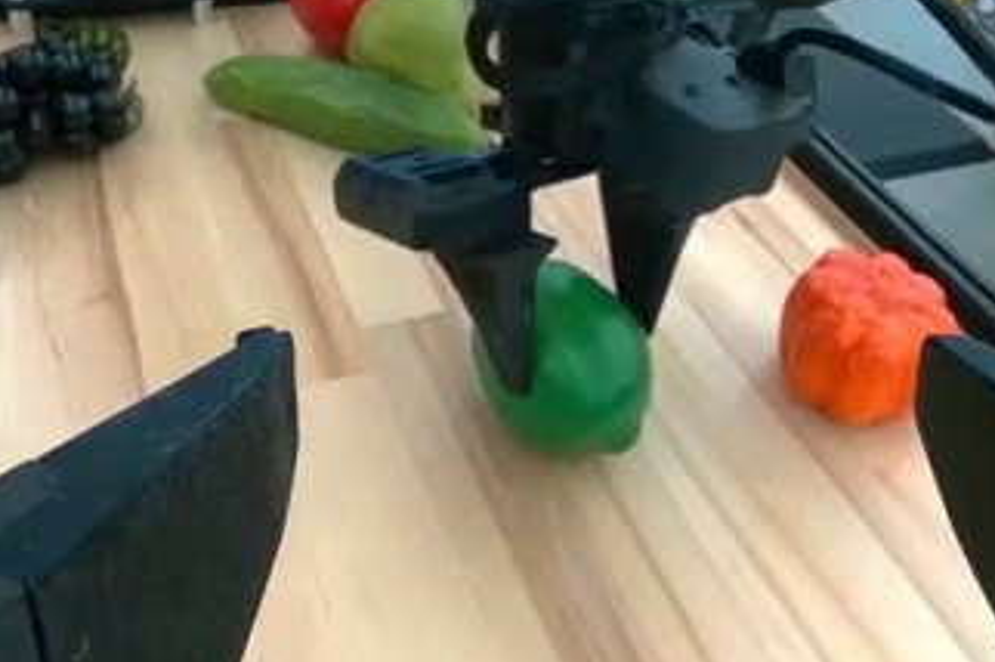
How far is the orange-red fruit laterally from where the fingertips are?
(A) right 12.8 cm
(B) left 12.8 cm
A
Would a 70 cm advance of the TCP along its approach vector fall short of the orange-red fruit?
(A) Yes
(B) No
B
